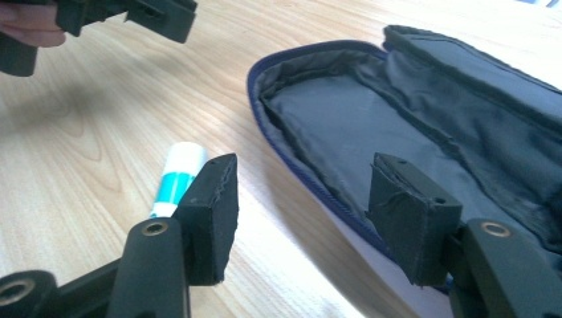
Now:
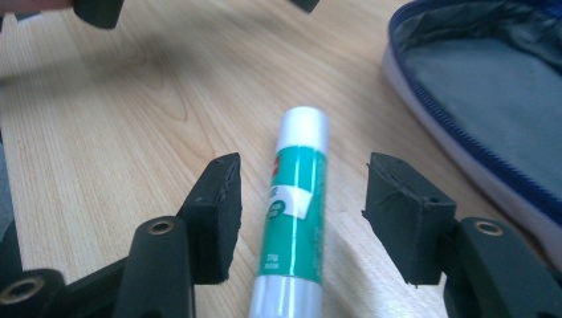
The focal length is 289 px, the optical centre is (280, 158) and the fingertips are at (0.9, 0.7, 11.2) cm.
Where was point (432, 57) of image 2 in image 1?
[297, 94]
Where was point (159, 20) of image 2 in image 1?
[82, 73]
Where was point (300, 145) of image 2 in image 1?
[178, 171]
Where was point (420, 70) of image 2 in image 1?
[286, 105]
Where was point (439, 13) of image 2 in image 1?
[295, 62]
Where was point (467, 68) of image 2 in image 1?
[322, 100]
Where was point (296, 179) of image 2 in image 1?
[171, 198]
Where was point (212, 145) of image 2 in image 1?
[120, 178]
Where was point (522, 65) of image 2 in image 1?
[362, 95]
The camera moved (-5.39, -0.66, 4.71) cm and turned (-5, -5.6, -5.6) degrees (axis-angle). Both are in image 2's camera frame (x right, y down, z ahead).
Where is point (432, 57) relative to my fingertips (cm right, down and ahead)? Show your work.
Match in image 1: (297, 94)
Lens distortion: small
Corrected for the turn = (297, 94) rotated by (5, 5.6, 5.6) degrees = (334, 70)
Parallax in x = 334 - 432 = -98 px
Pixels from centre = 334 - 280 = 54 px
Depth = (focal length * move right - pixels from centre * move ahead) / parallax = (289 * (-5.39) - 54 * 4.71) / (-98) = (-1557.71 - 254.34) / (-98) = -1812.05 / (-98) = 18.5 cm
Right of the camera = (x - centre x) * depth / focal length = (432 - 280) * 18.5 / 289 = 9.7 cm
Down from the camera = (y - centre y) * depth / focal length = (57 - 158) * 18.5 / 289 = -6.5 cm
From the fingertips = (right, down, depth) - fingertips = (9.7, -6.5, 18.5) - (0.9, 0.7, 11.2) = (8.8, -7.2, 7.3) cm
Would the fingertips close on that exact spot? no
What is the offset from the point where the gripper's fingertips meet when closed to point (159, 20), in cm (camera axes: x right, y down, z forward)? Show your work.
Match in image 1: (82, 73)
Lens distortion: small
Corrected for the turn = (82, 73) rotated by (5, 5.6, 5.6) degrees = (126, 33)
Parallax in x = 126 - 159 = -33 px
Pixels from centre = 126 - 280 = -154 px
Depth = (focal length * move right - pixels from centre * move ahead) / parallax = (289 * (-5.39) - (-154) * 4.71) / (-33) = (-1557.71 - (-725.34)) / (-33) = -832.37 / (-33) = 25.2 cm
Right of the camera ~ -10.7 cm
Down from the camera ~ -12.2 cm
From the fingertips = (right, down, depth) - fingertips = (-10.7, -12.2, 25.2) - (0.9, 0.7, 11.2) = (-11.6, -12.9, 14.0) cm
Would the fingertips close on that exact spot? no
